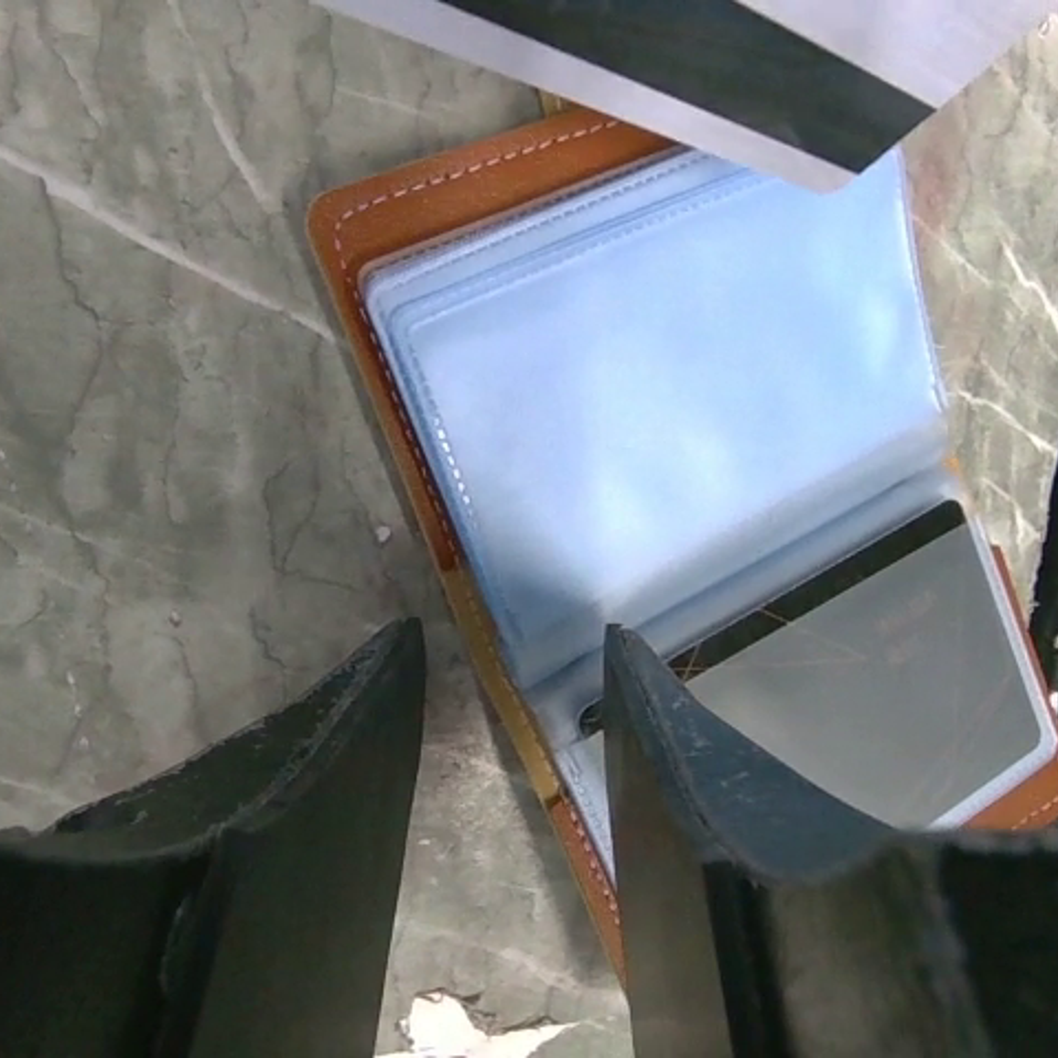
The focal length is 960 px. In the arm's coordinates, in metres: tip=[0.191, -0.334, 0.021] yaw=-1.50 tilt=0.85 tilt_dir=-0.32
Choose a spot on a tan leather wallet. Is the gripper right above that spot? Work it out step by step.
Tan leather wallet: at (393, 210)
Going straight down, the gripper lands at: (511, 645)
Gap right in the picture ≈ -0.018 m
Gap up in the picture ≈ 0.065 m
Picture right, in the arm's axes = (cos(yaw), sin(yaw)) = (cos(-1.50), sin(-1.50)) = (0.071, -0.997)
Picture up, in the arm's axes = (-sin(yaw), cos(yaw)) = (0.997, 0.071)
Move = gap right × picture right + gap up × picture up = -0.018 × (0.071, -0.997) + 0.065 × (0.997, 0.071) = (0.064, 0.023) m
Target = tip + move = (0.191, -0.334) + (0.064, 0.023) = (0.255, -0.311) m
Distance to move = √(0.064² + 0.023²) = 0.068 m
Lined up (within 0.02 m)? 0.068 ≥ 0.02, so no
